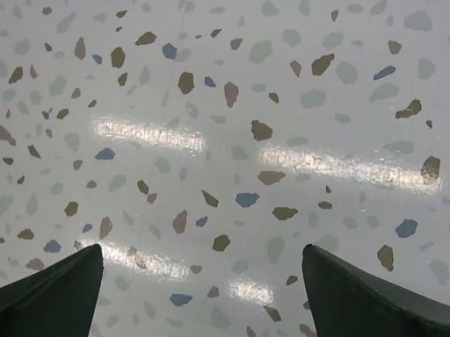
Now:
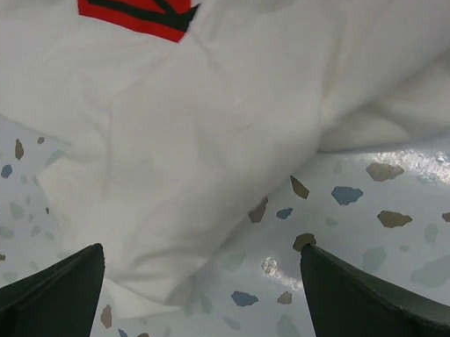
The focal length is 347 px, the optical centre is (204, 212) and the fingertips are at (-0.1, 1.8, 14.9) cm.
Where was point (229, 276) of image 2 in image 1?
[166, 281]
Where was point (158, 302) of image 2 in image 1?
[109, 317]
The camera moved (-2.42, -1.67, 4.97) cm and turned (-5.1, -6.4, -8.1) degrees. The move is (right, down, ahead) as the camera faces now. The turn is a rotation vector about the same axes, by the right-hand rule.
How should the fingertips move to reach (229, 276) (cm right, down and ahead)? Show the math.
In image 1: (166, 281)
Lens distortion: small
Without the rotation = (166, 281) rotated by (5.1, 6.4, 8.1) degrees = (198, 246)
Shift in x = 198 - 229 = -31 px
Pixels from centre = 198 - 204 = -6 px
Depth = (focal length × move right - pixels from centre × move ahead) / shift = (347 × (-2.42) - (-6) × 4.97) / (-31) = (-839.74 - (-29.82)) / (-31) = -809.92 / (-31) = 26.1 cm
Right of the camera = (x - centre x) × depth / focal length = (229 - 204) × 26.1 / 347 = 1.9 cm
Down from the camera = (y - centre y) × depth / focal length = (276 - 212) × 26.1 / 347 = 4.8 cm
From the fingertips = (right, down, depth) - fingertips = (1.9, 4.8, 26.1) - (-0.1, 1.8, 14.9) = (2.0, 3.0, 11.2) cm
Is that point where the fingertips would close? no
